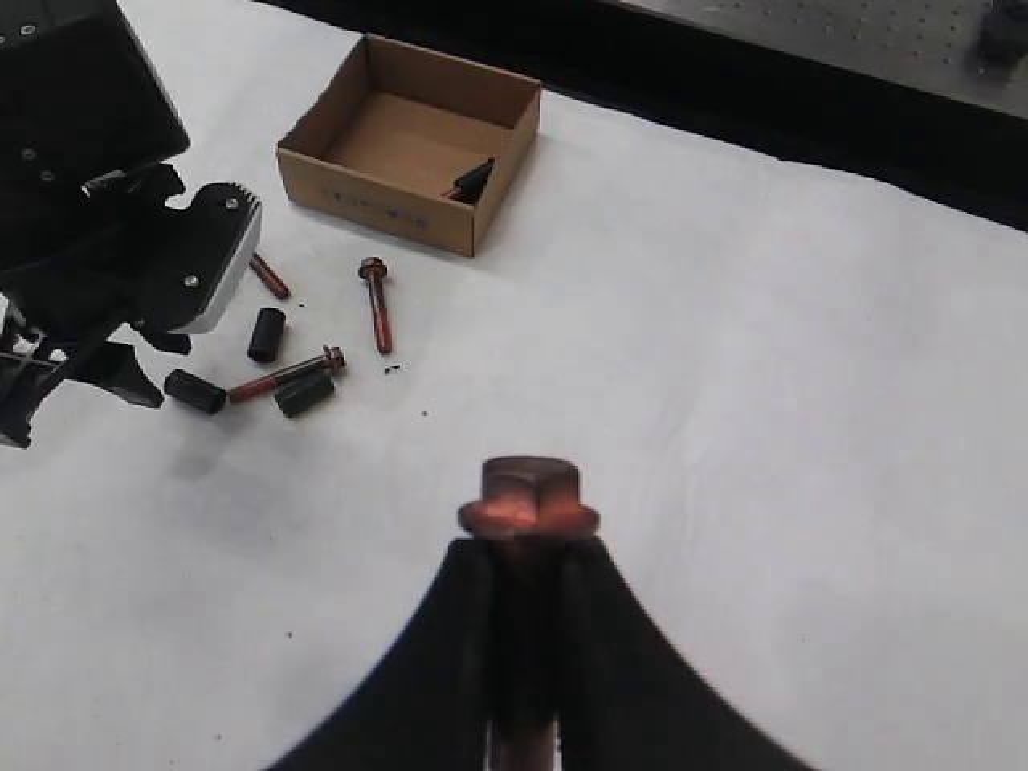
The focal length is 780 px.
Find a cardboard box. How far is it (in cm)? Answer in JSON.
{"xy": [408, 116], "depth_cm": 63.5}
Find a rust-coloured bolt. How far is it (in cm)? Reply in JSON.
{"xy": [373, 269], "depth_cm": 53.8}
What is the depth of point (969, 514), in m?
0.474
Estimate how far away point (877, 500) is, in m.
0.477
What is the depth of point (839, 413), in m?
0.508
